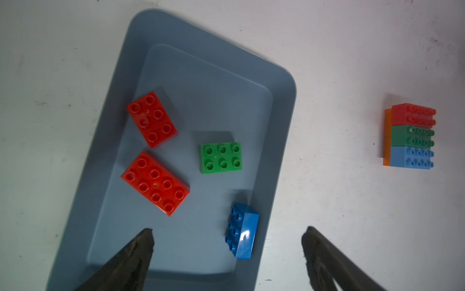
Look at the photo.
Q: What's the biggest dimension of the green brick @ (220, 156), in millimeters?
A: about 48 millimeters
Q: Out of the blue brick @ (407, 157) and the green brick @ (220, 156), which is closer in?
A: the green brick
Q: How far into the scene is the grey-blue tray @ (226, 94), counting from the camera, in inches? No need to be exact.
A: about 8 inches
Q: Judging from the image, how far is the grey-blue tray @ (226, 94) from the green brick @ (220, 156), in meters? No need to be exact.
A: about 0.08 meters
